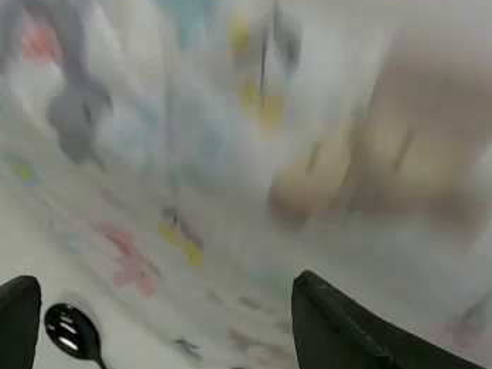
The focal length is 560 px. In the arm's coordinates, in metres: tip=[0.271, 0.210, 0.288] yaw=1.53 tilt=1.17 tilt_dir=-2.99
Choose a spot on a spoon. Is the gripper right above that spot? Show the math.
Spoon: at (72, 332)
Going straight down, the gripper lands at: (337, 326)
Gap right in the image ≈ -0.201 m
Gap up in the image ≈ 0.000 m
Image right, in the arm's axes = (cos(yaw), sin(yaw)) = (cos(1.53), sin(1.53)) = (0.041, 0.999)
Image up, in the arm's axes = (-sin(yaw), cos(yaw)) = (-0.999, 0.041)
Move = gap right × image right + gap up × image up = -0.201 × (0.041, 0.999) + 0.000 × (-0.999, 0.041) = (-0.008, -0.201) m
New position = tip + move = (0.271, 0.210) + (-0.008, -0.201) = (0.263, 0.009) m
Length of the move = √((-0.008)² + (-0.201)²) = 0.201 m
Lined up (within 0.02 m)? 0.201 ≥ 0.02, so no
